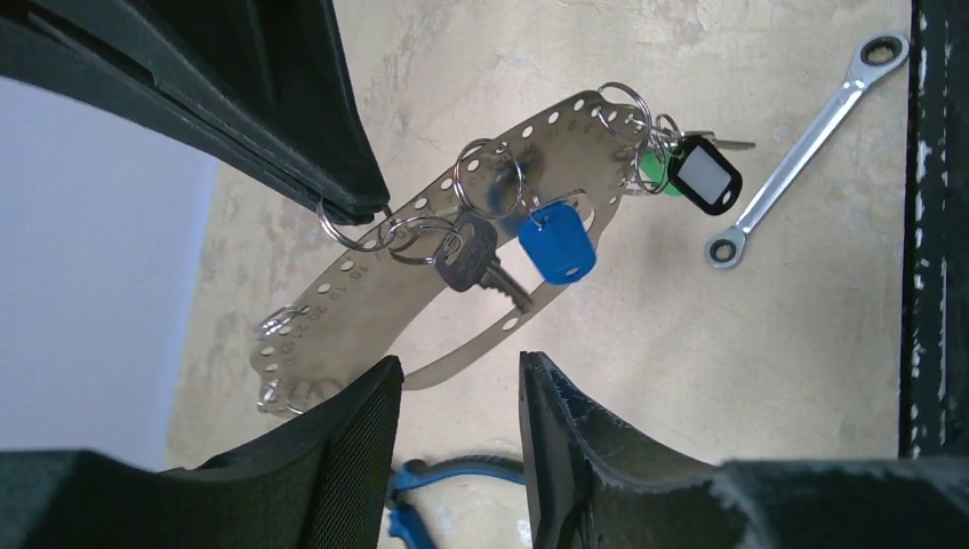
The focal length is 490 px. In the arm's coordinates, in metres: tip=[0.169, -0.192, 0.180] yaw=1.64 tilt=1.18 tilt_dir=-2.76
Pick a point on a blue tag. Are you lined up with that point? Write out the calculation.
Blue tag: at (557, 243)
Going straight down, the gripper lands at: (650, 376)
Offset right in the picture ≈ 0.021 m, ignoring height (the point only appears left of the landing spot because of the viewpoint)
Offset up in the picture ≈ 0.039 m
Picture right, in the arm's axes = (cos(yaw), sin(yaw)) = (cos(1.64), sin(1.64)) = (-0.069, 0.998)
Picture up, in the arm's axes = (-sin(yaw), cos(yaw)) = (-0.998, -0.069)
Move = offset right × picture right + offset up × picture up = 0.021 × (-0.069, 0.998) + 0.039 × (-0.998, -0.069) = (-0.040, 0.018) m
Target = tip + move = (0.169, -0.192) + (-0.040, 0.018) = (0.129, -0.174) m
Distance to move = √((-0.040)² + 0.018²) = 0.044 m
Lined up (within 0.02 m)? 0.044 ≥ 0.02, so no
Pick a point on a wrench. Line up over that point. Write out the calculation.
Wrench: at (807, 149)
Going straight down, the gripper lands at: (650, 376)
Offset right in the picture ≈ 0.092 m
Offset up in the picture ≈ 0.114 m
Picture right, in the arm's axes = (cos(yaw), sin(yaw)) = (cos(1.64), sin(1.64)) = (-0.069, 0.998)
Picture up, in the arm's axes = (-sin(yaw), cos(yaw)) = (-0.998, -0.069)
Move = offset right × picture right + offset up × picture up = 0.092 × (-0.069, 0.998) + 0.114 × (-0.998, -0.069) = (-0.120, 0.084) m
Target = tip + move = (0.169, -0.192) + (-0.120, 0.084) = (0.049, -0.108) m
Distance to move = √((-0.120)² + 0.084²) = 0.146 m
Lined up to begin with (within 0.02 m)? 0.146 ≥ 0.02, so no
